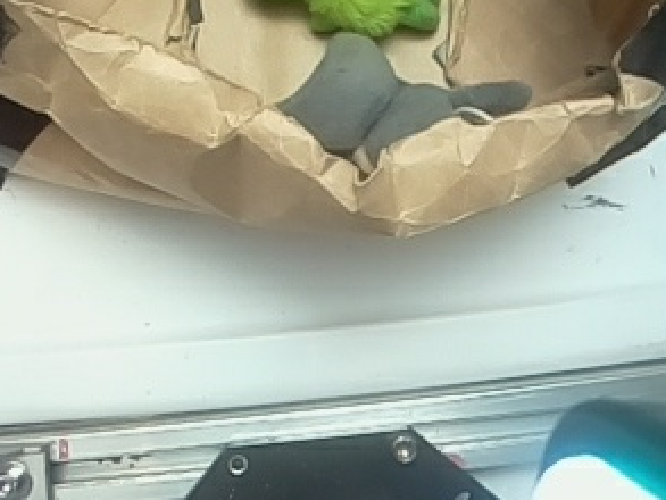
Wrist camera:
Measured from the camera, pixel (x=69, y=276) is eleven inches away.
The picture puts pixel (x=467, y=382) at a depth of twelve inches.
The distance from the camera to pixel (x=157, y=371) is eleven inches.
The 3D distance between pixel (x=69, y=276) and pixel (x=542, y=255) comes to seven inches.
